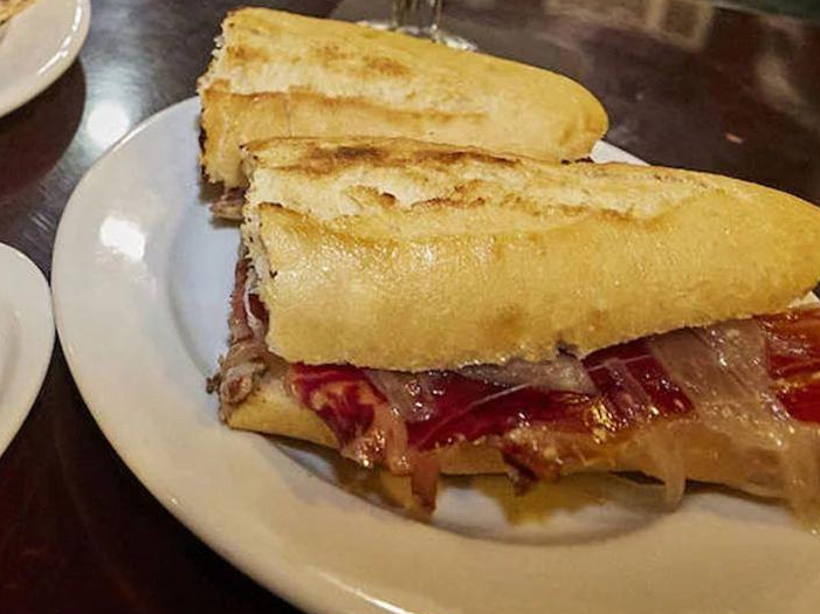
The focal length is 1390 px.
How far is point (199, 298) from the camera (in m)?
0.352
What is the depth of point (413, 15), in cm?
48.2
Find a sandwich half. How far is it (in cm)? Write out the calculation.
Position in the image: (379, 92)
Endpoints: (202, 78), (604, 112)
Size in the image = √((604 − 202)² + (112 − 78)²) = 403 px
Actual size ≈ 11.1 cm
Depth = focal length × actual size ÷ size in the image = 1390 × 11.1 ÷ 403 = 38.3 cm
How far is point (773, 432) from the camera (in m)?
0.306
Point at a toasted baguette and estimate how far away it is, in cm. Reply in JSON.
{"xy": [508, 253], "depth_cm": 31.7}
